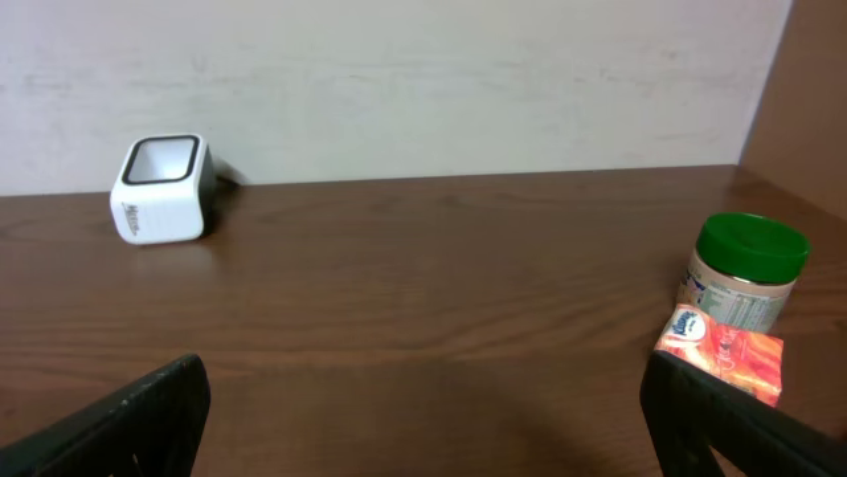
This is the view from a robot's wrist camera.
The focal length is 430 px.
| the jar sideways distance from gripper | 23 cm to the right. |
| fingertip advance needed to reach the jar | 20 cm. |
| lateral correction for the orange tissue pack | Right. |
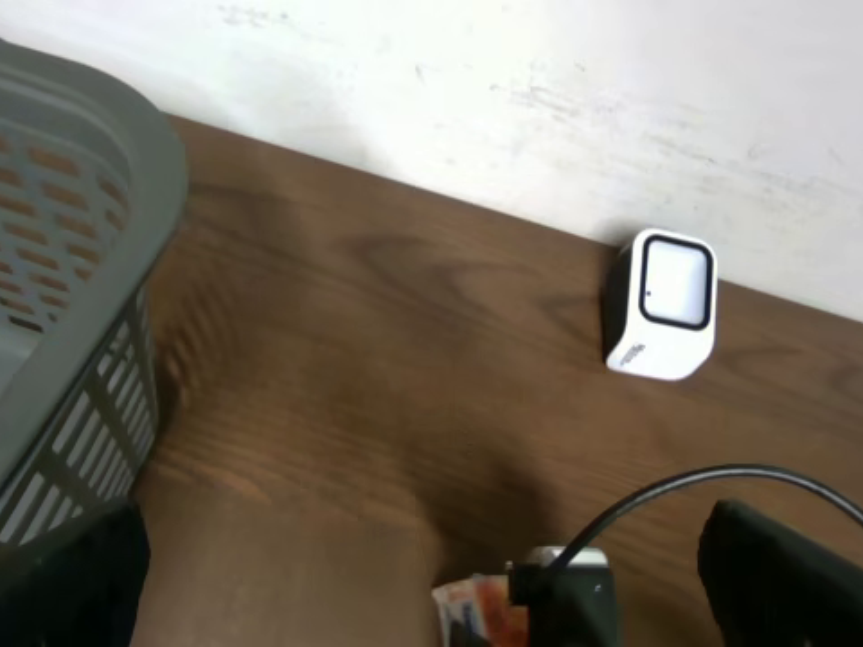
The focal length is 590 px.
| the grey plastic basket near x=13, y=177 sideways distance from gripper | 23 cm to the left. |
| fingertip advance needed to reach the grey plastic basket | 27 cm. |
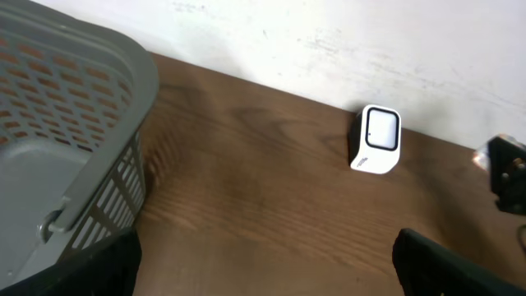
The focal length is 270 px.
| the grey plastic basket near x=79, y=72 sideways distance from gripper | 21 cm to the left. |
| fingertip advance needed to reach the grey plastic basket | 24 cm. |
